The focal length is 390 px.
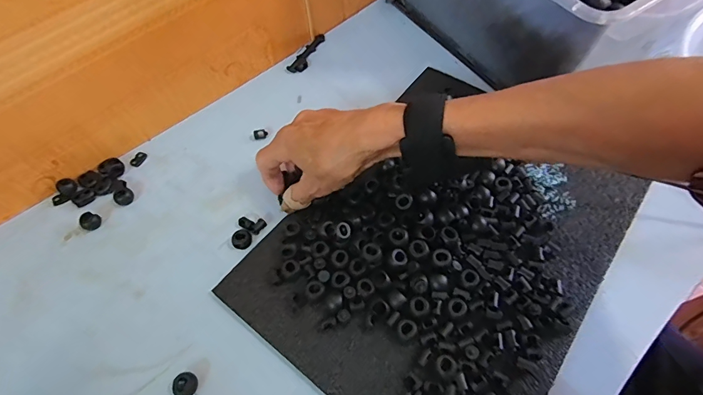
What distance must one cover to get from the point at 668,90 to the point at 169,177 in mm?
397

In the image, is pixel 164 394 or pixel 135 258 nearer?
pixel 164 394

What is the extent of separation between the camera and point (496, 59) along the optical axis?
435 mm

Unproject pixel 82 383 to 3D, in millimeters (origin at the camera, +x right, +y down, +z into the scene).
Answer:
(-200, 139, 286)

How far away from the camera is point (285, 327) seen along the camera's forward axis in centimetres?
30.6

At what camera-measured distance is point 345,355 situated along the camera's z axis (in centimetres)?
29.1

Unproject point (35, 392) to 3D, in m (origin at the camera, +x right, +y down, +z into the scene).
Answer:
(-0.229, 0.141, 0.277)

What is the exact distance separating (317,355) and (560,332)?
0.596 ft

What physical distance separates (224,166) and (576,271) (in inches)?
13.39

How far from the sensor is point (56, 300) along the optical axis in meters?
0.324

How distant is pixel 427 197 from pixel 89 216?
1.036 feet

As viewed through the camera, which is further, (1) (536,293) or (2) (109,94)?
(2) (109,94)

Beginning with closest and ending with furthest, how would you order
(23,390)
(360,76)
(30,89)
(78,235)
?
(23,390) → (30,89) → (78,235) → (360,76)

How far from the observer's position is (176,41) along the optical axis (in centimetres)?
38.4

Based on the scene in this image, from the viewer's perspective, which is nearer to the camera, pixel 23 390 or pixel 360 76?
pixel 23 390

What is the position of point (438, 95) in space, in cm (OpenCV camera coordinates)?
(9.3, -10.9, 42.4)

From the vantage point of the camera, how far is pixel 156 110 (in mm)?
418

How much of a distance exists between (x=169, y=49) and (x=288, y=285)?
26.0 cm

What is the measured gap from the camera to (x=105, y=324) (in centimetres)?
31.8

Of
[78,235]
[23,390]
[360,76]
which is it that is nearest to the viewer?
[23,390]

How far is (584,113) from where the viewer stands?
8.38 inches

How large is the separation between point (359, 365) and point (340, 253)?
0.286 ft

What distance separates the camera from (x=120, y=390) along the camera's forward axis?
0.286 meters
